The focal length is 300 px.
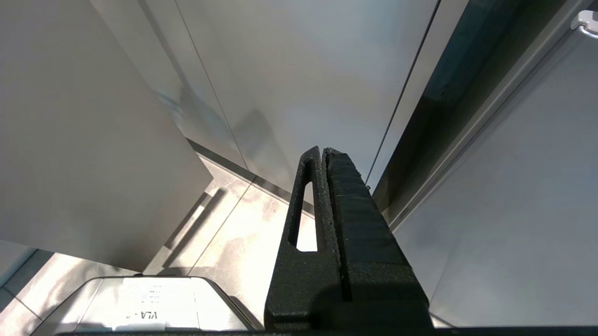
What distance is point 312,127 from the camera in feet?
1.59

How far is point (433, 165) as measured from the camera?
0.42 m

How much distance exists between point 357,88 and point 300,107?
0.11 m

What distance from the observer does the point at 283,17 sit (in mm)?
323

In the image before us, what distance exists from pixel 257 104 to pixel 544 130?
0.39 metres

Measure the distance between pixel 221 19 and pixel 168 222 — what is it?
1.921 feet

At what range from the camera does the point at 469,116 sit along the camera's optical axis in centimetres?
33.0

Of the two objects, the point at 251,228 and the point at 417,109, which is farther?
the point at 251,228

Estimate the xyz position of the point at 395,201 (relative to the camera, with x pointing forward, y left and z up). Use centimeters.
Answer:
(58.7, -18.4, -6.0)

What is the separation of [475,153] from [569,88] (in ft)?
0.40

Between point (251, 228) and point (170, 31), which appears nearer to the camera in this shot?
point (170, 31)

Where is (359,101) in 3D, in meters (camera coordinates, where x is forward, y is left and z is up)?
(0.379, -0.074, 0.088)

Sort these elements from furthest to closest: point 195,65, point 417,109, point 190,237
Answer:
point 190,237
point 195,65
point 417,109

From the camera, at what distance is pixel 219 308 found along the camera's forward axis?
0.57 m

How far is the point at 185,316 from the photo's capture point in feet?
1.84

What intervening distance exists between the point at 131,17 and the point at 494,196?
0.58m

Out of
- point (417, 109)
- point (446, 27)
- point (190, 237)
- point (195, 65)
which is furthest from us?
point (190, 237)

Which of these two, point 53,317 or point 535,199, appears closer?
point 535,199

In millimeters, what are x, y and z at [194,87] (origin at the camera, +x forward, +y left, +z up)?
(579, 205, 160)

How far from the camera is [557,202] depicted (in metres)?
0.28

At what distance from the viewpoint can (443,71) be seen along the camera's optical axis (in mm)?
298

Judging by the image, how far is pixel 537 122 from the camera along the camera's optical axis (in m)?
0.25

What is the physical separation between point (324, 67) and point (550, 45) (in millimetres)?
213
